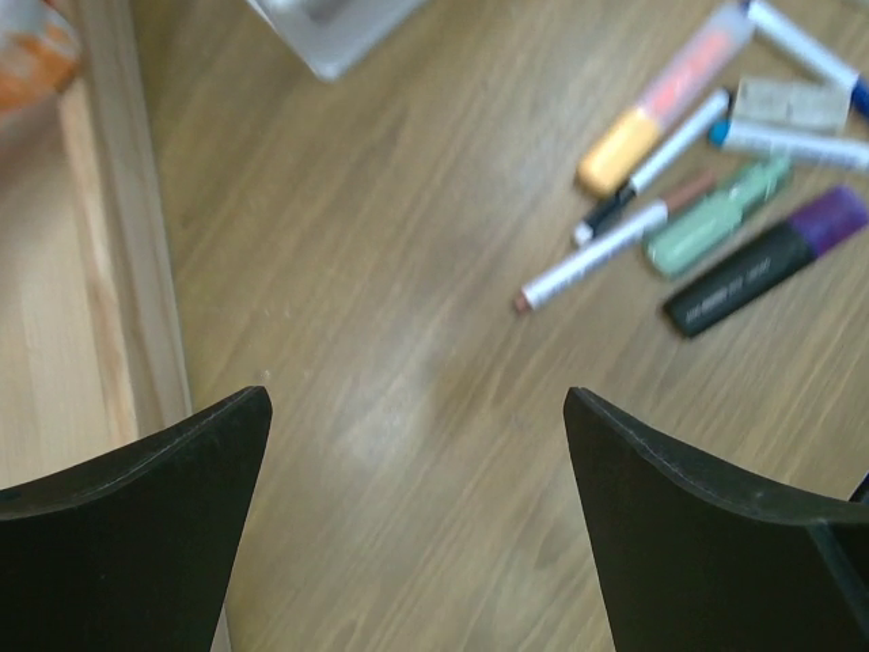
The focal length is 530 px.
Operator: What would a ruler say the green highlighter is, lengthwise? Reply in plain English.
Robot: The span of the green highlighter along its longest direction is 8.8 cm.
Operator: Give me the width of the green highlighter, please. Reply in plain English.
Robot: The green highlighter is approximately 2.2 cm in width.
